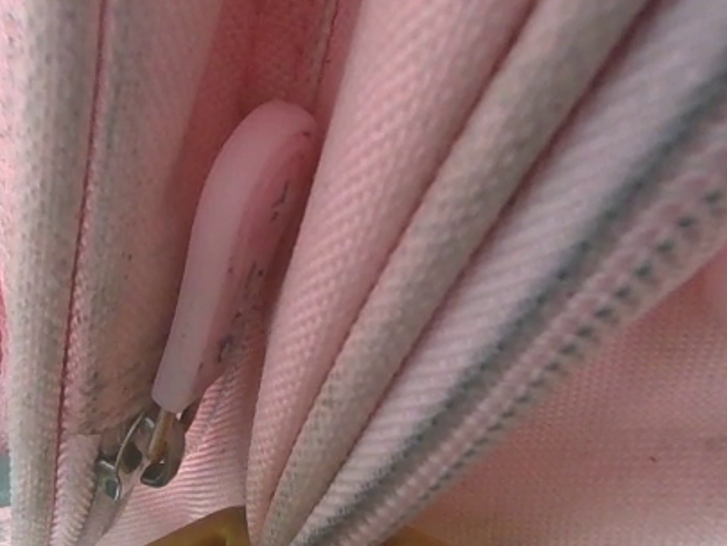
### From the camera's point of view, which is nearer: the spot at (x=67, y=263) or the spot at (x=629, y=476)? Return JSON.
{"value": "spot at (x=67, y=263)"}

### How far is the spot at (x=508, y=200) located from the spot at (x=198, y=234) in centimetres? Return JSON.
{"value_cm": 3.0}

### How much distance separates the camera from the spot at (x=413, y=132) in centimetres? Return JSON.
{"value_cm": 4.9}

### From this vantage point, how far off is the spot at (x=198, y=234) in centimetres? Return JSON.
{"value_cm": 6.5}

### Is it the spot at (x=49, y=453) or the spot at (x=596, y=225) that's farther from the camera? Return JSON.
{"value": "spot at (x=49, y=453)"}

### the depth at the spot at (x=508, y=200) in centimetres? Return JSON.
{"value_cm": 4.9}

